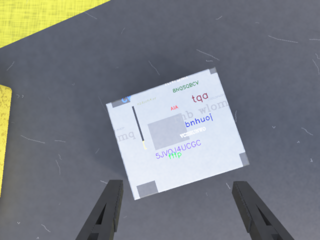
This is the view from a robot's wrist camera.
1. Depth of the box seen at 176,134 from the viewer, in inches? Reply in plain English.
The box seen at 176,134 lies at roughly 6.6 inches from the camera.
2. Depth of the spot at 100,64 from the viewer, in inches? Reply in plain English.
The spot at 100,64 lies at roughly 8.6 inches from the camera.
3. Depth of the spot at 298,156 from the viewer, in inches? Reply in plain English.
The spot at 298,156 lies at roughly 7.6 inches from the camera.
